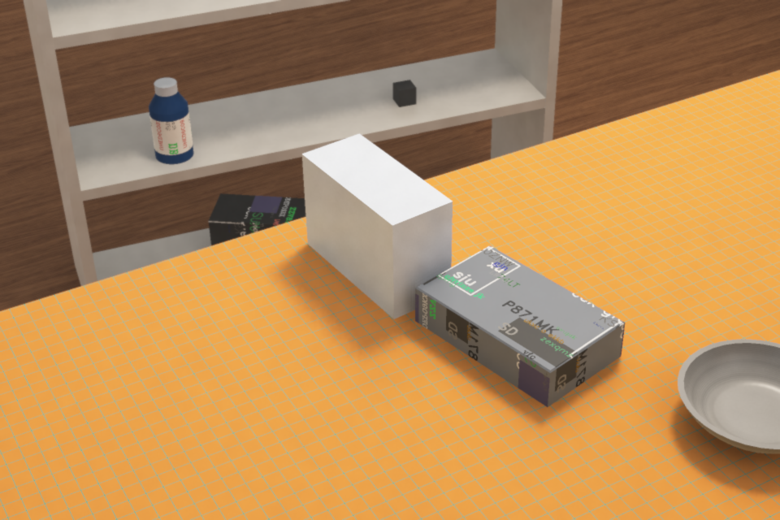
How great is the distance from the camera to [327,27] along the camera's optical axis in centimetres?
263.8

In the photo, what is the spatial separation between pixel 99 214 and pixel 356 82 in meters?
0.49

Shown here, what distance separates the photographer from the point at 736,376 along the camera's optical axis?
631mm

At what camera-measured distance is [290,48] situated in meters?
2.56

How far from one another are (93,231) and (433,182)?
1333mm

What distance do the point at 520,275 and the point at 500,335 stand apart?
53 millimetres

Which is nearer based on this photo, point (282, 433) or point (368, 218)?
point (282, 433)

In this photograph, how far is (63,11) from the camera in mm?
1612

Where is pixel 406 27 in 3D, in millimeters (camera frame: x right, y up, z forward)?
(35, 486, 2633)

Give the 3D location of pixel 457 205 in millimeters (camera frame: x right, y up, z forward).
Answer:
(41, 34, 773)

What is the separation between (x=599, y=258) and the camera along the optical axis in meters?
0.72

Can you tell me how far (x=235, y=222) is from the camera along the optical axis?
1.90 meters

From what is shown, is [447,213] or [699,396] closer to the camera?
[699,396]

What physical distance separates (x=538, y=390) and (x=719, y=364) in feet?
0.30

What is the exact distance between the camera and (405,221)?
0.65 m

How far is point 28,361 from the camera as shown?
25.85 inches

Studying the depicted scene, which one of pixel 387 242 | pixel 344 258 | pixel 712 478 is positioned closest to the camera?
pixel 712 478
